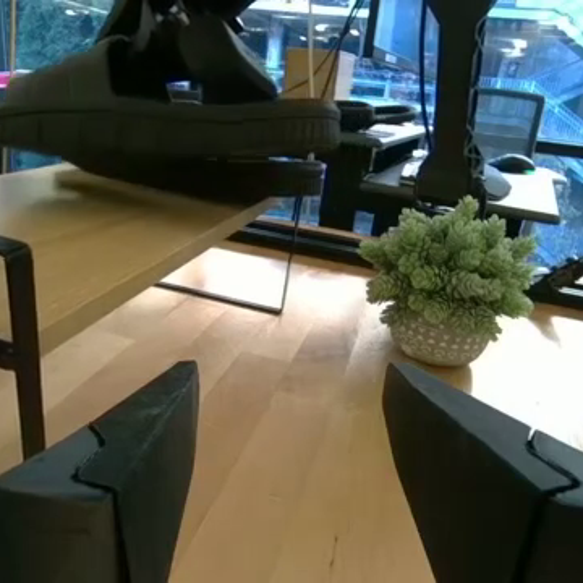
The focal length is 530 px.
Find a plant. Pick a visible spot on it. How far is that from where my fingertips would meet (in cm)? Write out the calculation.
Where the fingertips would meet: pixel (296, 387), depth ≈ 11.0 cm
Plant: pixel (454, 277), depth ≈ 43.9 cm
Ahead = object depth − fingertip depth = 43.9 − 11.0 = 32.9 cm
Right of the fingertips ≈ 16.3 cm
Down from the fingertips ≈ -3.4 cm
Distance = √(ahead² + right² + down²) = √(32.9² + 16.3² + (-3.4)²) = 36.9 cm
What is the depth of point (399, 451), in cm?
9.7
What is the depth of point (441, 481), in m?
0.081
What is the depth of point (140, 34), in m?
0.332
